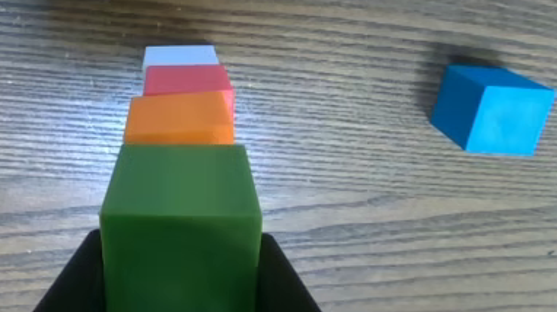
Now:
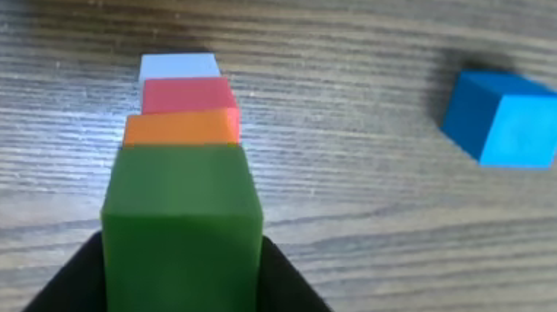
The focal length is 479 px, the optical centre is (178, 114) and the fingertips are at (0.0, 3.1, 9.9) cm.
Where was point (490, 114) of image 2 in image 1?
[475, 105]
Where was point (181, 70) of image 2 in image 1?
[182, 61]
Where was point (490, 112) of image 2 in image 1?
[475, 104]
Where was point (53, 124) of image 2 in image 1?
[61, 112]
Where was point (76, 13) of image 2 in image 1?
[84, 7]
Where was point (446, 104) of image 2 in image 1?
[435, 96]
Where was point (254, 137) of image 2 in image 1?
[252, 127]
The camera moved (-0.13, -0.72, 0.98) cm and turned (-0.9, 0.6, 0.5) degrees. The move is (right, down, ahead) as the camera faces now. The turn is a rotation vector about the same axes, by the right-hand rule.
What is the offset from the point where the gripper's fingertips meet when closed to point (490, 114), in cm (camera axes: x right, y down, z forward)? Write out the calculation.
Match in image 1: (475, 105)
Lens distortion: small
Corrected for the turn = (475, 105) rotated by (0.9, -0.6, -0.5) degrees = (468, 95)
Parallax in x = 468 - 490 = -22 px
Pixels from centre = 468 - 178 = 290 px
Depth = (focal length * move right - pixels from centre * move ahead) / parallax = (479 * (-0.13) - 290 * 0.98) / (-22) = (-62.27 - 284.2) / (-22) = -346.47 / (-22) = 15.7 cm
Right of the camera = (x - centre x) * depth / focal length = (490 - 178) * 15.7 / 479 = 10.2 cm
Down from the camera = (y - centre y) * depth / focal length = (114 - 114) * 15.7 / 479 = 0.0 cm
From the fingertips = (right, down, depth) - fingertips = (10.2, 0.0, 15.7) - (0.0, 3.1, 9.9) = (10.2, -3.1, 5.8) cm
Between the fingers? no
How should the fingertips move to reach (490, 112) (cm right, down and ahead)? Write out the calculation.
Match in image 1: (475, 104)
Lens distortion: small
Corrected for the turn = (475, 104) rotated by (0.9, -0.6, -0.5) degrees = (468, 94)
Parallax in x = 468 - 490 = -22 px
Pixels from centre = 468 - 178 = 290 px
Depth = (focal length * move right - pixels from centre * move ahead) / parallax = (479 * (-0.13) - 290 * 0.98) / (-22) = (-62.27 - 284.2) / (-22) = -346.47 / (-22) = 15.7 cm
Right of the camera = (x - centre x) * depth / focal length = (490 - 178) * 15.7 / 479 = 10.2 cm
Down from the camera = (y - centre y) * depth / focal length = (112 - 114) * 15.7 / 479 = -0.1 cm
From the fingertips = (right, down, depth) - fingertips = (10.2, -0.1, 15.7) - (0.0, 3.1, 9.9) = (10.2, -3.2, 5.8) cm
Between the fingers? no
